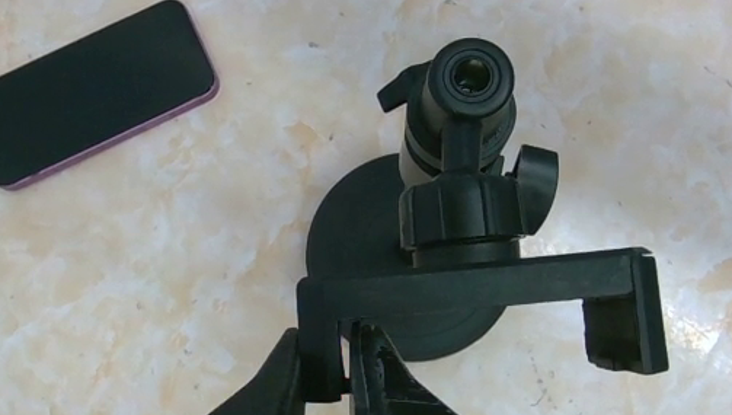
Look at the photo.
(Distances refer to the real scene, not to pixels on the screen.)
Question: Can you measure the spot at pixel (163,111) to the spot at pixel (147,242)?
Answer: 3.1 inches

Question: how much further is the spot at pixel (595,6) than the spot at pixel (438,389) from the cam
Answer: 2.1 inches

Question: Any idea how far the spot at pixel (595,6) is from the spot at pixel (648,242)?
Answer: 5.5 inches

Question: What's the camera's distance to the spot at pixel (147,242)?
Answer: 14.0 inches

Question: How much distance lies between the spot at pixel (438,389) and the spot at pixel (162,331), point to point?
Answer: 6.1 inches

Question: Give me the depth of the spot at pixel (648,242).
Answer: 13.3 inches

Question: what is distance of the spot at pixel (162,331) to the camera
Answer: 13.4 inches

